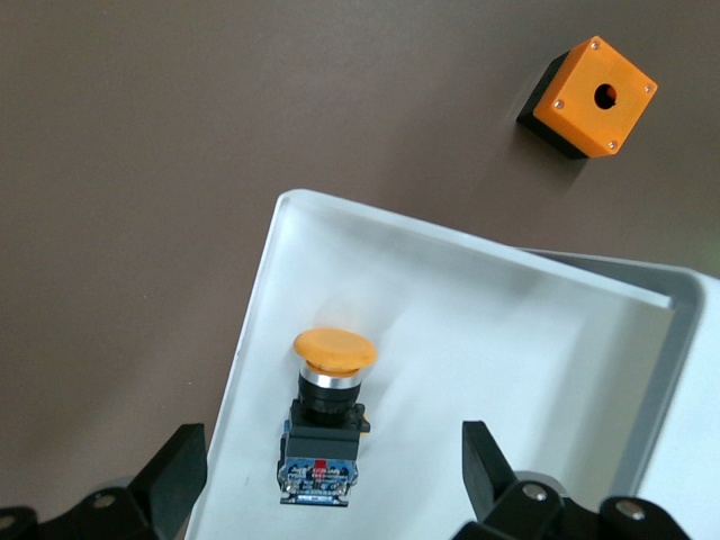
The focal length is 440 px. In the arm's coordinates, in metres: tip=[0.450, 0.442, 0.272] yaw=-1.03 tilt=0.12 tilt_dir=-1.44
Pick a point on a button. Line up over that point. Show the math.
Button: pixel (326, 411)
Where the gripper would land: (330, 392)
Offset right in the picture ≈ -0.002 m
Offset up in the picture ≈ -0.008 m
Picture right, in the arm's axes = (cos(yaw), sin(yaw)) = (cos(-1.03), sin(-1.03)) = (0.515, -0.857)
Picture up, in the arm's axes = (-sin(yaw), cos(yaw)) = (0.857, 0.515)
Move = offset right · picture right + offset up · picture up = -0.002 · (0.515, -0.857) + (-0.008) · (0.857, 0.515) = (-0.008, -0.002) m
Goal = tip + move = (0.450, 0.442) + (-0.008, -0.002) = (0.442, 0.440) m
Distance to move = √((-0.008)² + (-0.002)²) = 0.008 m
Lined up before the move (within 0.02 m)? 0.008 < 0.02, so yes
